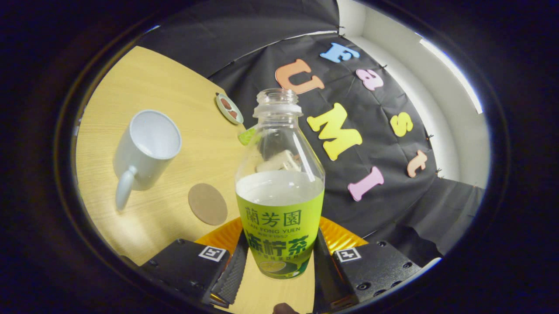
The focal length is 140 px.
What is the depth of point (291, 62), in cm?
78.2
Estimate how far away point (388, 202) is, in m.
0.76
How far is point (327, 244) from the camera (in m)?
0.08
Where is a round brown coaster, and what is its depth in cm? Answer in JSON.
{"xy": [208, 206], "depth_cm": 25.9}
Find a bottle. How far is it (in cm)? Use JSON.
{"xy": [280, 171], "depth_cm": 8.3}
